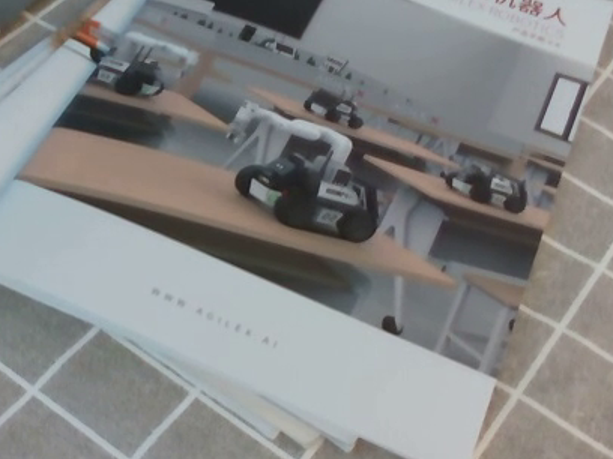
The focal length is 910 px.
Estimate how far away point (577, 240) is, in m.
0.403
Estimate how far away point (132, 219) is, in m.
0.366
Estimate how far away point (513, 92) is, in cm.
43.3
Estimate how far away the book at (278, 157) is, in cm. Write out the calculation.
Physical size ≈ 23.5 cm
Opposite edges: (28, 76), (538, 242)
Apparent size = √((538 - 28)² + (242 - 76)²) = 536 px
Depth = focal length · physical size / apparent size = 910 · 23.5 / 536 = 39.9 cm
